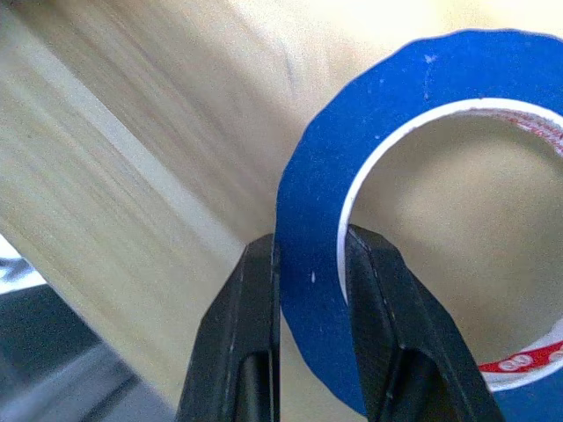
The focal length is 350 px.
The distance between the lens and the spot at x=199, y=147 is 12.2 centimetres.
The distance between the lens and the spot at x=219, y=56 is 12.3 centimetres.
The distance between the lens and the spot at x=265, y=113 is 12.2 centimetres.
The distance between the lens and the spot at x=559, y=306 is 11.0 centimetres.
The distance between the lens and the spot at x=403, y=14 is 11.9 centimetres.
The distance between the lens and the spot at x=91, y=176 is 12.0 centimetres.
